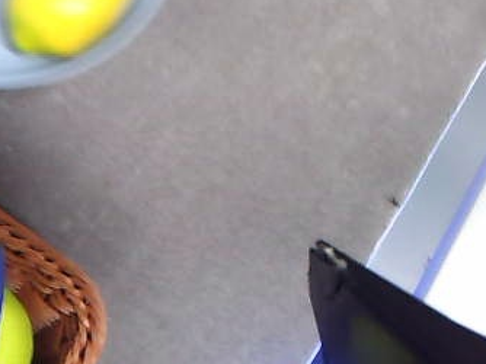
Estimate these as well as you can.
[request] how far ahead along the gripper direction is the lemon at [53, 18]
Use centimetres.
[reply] approximately 26.7 centimeters
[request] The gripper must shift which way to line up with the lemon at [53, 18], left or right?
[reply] left
